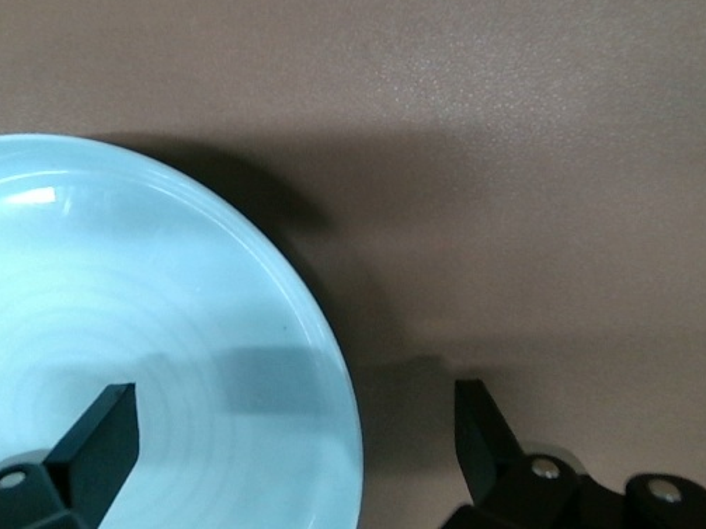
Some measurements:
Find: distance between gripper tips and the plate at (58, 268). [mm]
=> Approximately 85 mm.
